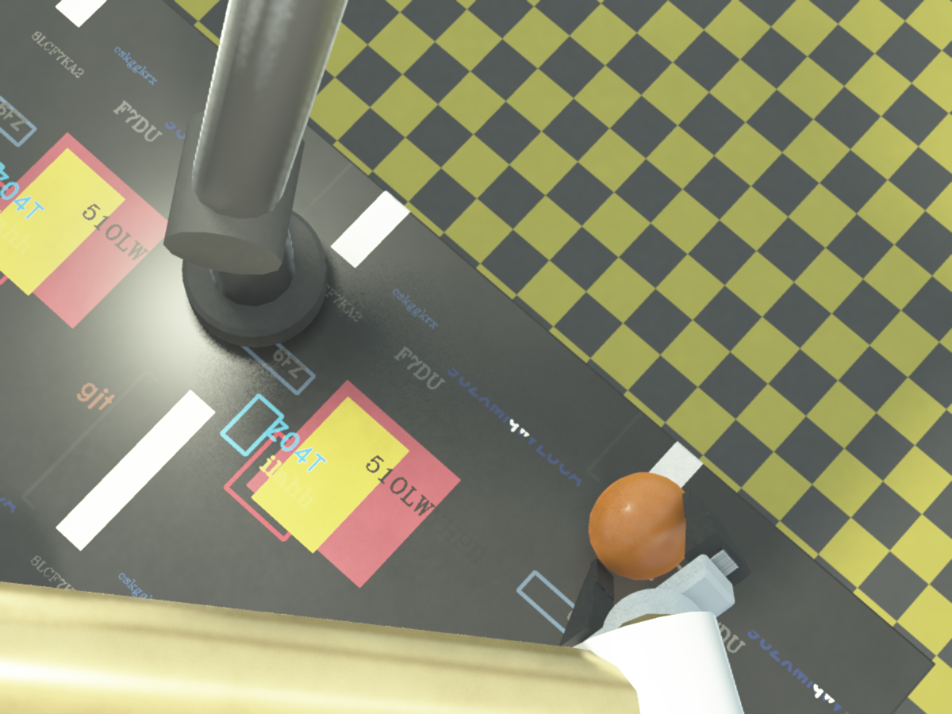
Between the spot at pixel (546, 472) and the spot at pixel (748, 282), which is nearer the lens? spot at pixel (546, 472)
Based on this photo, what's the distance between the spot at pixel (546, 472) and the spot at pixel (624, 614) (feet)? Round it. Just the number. 1
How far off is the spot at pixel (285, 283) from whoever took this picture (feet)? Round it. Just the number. 6
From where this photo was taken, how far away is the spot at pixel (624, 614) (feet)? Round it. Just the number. 5
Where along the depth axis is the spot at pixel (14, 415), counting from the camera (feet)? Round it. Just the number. 6
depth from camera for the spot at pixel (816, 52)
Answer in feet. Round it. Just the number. 9
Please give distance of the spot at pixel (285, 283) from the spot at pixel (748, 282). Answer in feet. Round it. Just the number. 3
